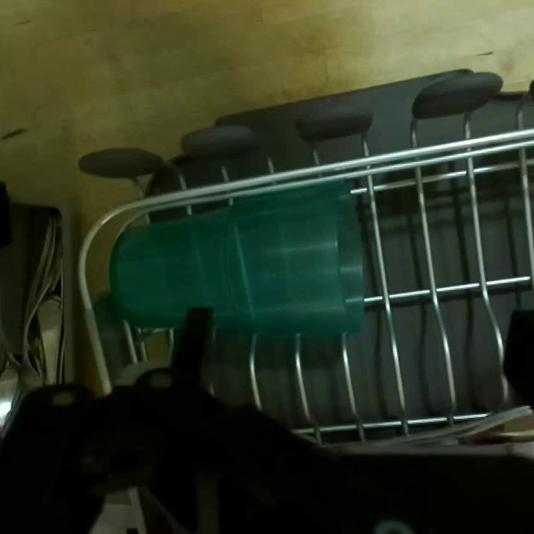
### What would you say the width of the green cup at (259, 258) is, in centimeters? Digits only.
7.1

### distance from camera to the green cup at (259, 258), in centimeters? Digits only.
29.6

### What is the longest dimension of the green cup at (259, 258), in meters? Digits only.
0.148

